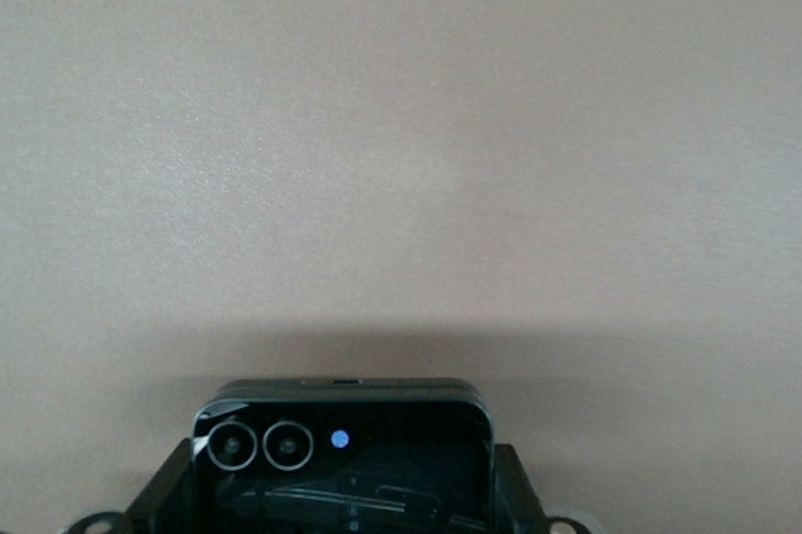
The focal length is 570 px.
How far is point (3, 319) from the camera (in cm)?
17.1
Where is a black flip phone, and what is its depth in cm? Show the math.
Pixel: (338, 484)
Opposite edges: (195, 486), (492, 486)
Apparent size = 492 - 195 = 297 px
Physical size ~ 6.9 cm
Depth = focal length * physical size / apparent size = 570 * 6.9 / 297 = 13.2 cm
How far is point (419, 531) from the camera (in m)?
0.132
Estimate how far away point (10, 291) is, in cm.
17.1
